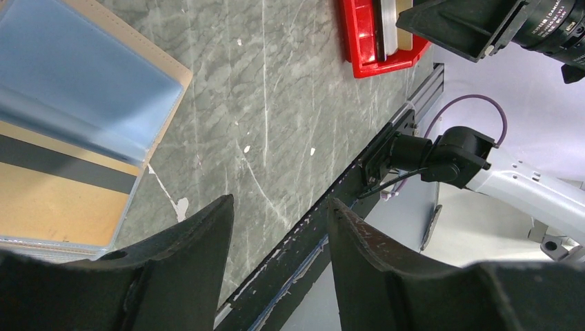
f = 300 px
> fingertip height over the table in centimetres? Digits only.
12
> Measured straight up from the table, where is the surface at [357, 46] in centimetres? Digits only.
3
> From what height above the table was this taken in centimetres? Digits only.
21
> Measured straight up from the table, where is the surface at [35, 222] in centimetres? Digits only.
2
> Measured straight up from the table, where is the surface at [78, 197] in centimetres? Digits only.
2
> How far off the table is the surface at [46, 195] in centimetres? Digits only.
2
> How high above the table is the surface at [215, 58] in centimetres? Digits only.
0
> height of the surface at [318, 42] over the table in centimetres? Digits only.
0
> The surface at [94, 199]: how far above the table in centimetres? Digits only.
2
